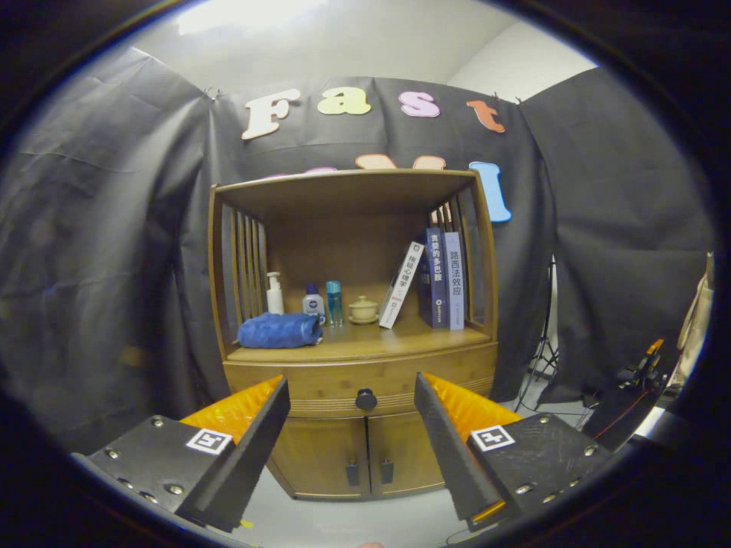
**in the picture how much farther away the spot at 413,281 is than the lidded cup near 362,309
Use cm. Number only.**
10.8

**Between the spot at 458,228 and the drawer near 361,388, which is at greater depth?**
spot at 458,228

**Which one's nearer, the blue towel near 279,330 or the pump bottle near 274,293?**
blue towel

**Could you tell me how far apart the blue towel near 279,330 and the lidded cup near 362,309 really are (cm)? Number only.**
26.4

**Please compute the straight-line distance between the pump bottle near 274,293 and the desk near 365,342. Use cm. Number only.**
30.7

